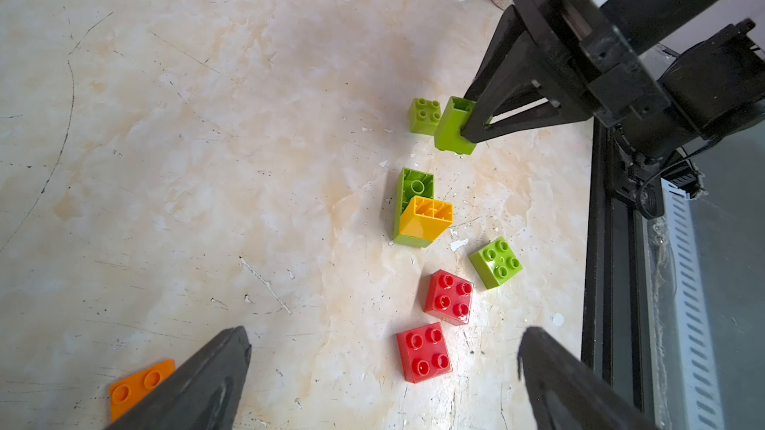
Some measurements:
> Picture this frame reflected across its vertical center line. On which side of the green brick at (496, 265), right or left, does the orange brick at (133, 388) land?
Right
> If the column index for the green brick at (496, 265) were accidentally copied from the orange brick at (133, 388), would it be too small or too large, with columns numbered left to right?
Too small
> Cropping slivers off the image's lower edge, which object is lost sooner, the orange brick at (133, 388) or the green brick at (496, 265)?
The orange brick
